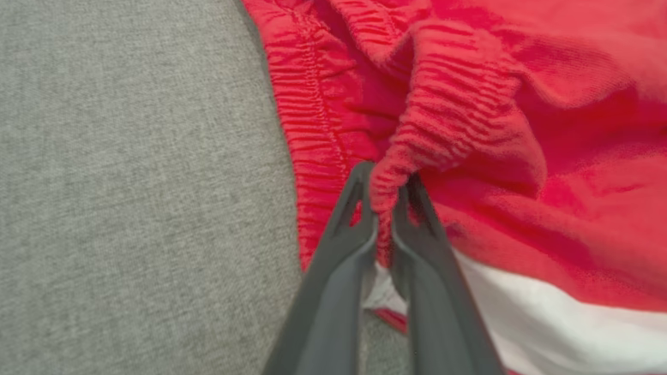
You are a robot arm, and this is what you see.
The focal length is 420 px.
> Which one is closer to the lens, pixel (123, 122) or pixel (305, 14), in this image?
pixel (123, 122)
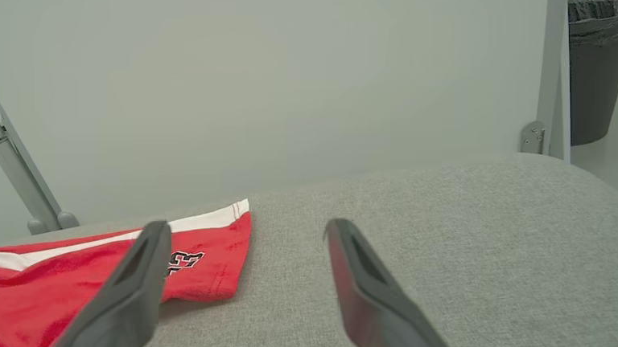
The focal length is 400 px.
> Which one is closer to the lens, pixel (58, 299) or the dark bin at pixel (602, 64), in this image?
pixel (58, 299)
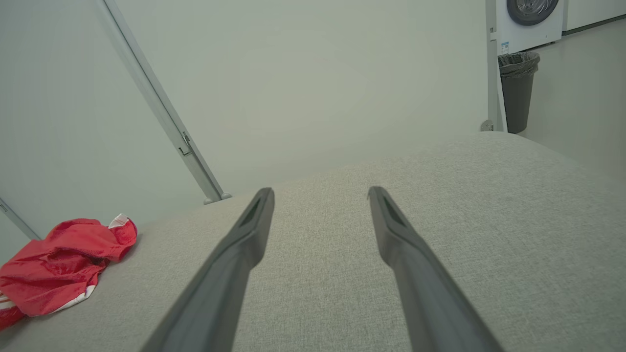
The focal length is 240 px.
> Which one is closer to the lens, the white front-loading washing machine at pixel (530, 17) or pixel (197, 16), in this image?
pixel (197, 16)
